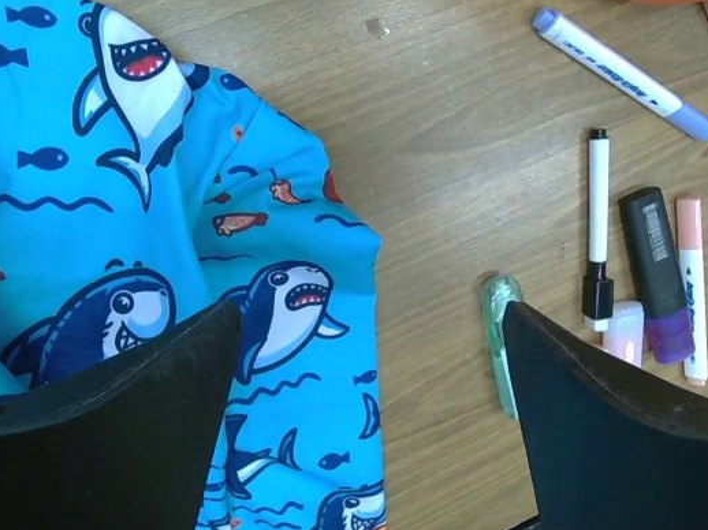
Question: Looking at the image, is the purple highlighter situated on the gripper's left or right?
Answer: right

Question: Looking at the image, is the pale green marker at pixel (500,283) situated on the gripper's left or right?
Answer: right

Question: Looking at the image, is the purple-capped white marker at pixel (555,28) situated on the gripper's left or right?
Answer: right

Question: Looking at the image, is the shark-print cloth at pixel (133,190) situated on the gripper's left or right?
Answer: left

Question: Along the approach direction, how far is the purple highlighter past the fingertips (centimetres)?
Answer: 9.1

